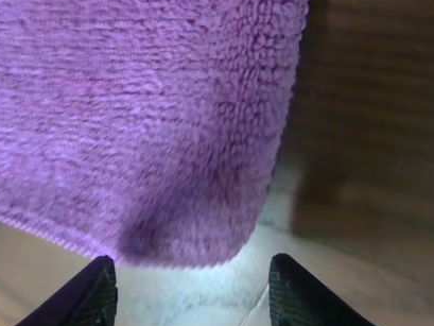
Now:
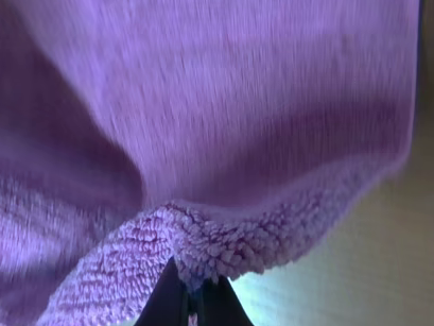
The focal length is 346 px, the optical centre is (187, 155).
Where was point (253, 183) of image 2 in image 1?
out of view
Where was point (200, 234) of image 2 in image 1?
moved
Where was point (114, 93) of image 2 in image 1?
out of view
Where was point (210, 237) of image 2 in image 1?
moved
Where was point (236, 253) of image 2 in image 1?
on the gripper
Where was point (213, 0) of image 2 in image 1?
out of view
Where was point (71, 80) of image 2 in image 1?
out of view
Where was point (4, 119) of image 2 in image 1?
out of view
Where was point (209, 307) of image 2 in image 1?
on the gripper
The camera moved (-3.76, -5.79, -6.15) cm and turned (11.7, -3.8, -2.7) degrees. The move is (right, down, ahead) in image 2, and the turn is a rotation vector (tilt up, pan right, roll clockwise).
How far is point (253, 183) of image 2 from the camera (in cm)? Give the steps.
Match in image 1: out of view, so can't triangulate
Depth ≈ 16.8 cm
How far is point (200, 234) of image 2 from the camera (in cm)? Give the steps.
Match in image 1: it moved, so can't triangulate
Depth ≈ 9.4 cm
